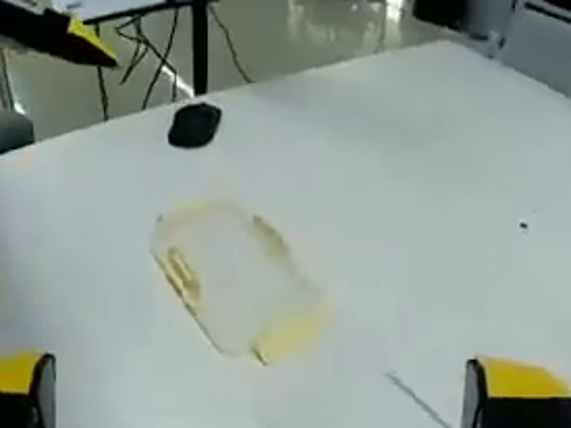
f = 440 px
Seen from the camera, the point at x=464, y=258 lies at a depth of 0.458 m.
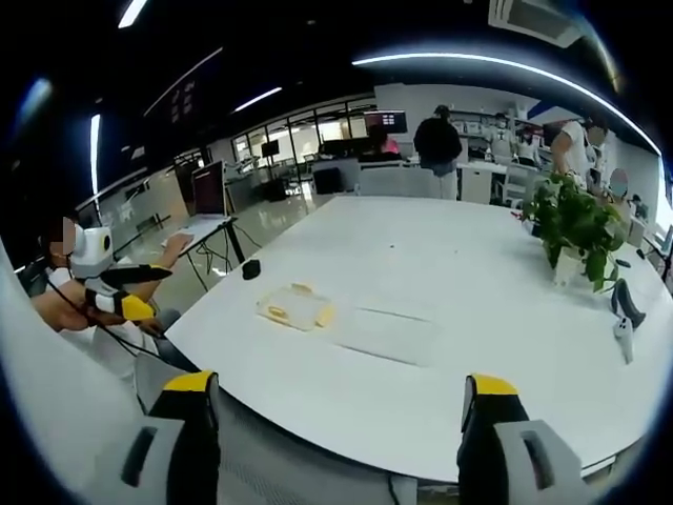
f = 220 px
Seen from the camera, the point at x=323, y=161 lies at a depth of 4.221 m.
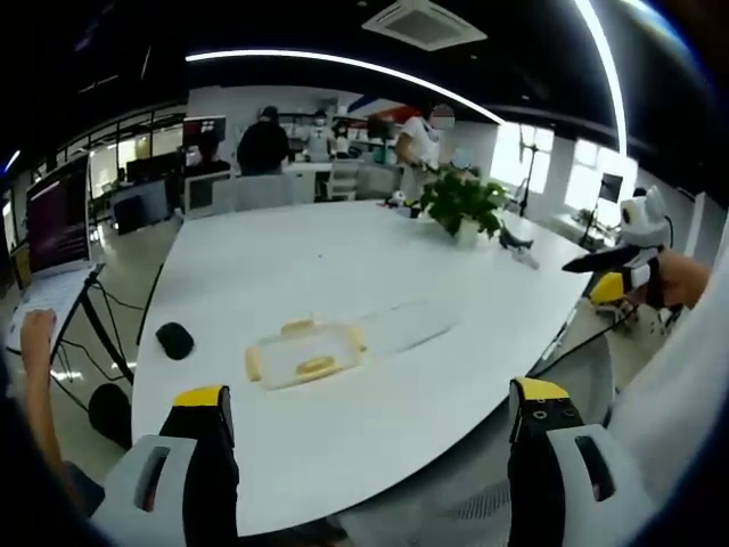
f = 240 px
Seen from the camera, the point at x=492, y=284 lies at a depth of 0.676 m.
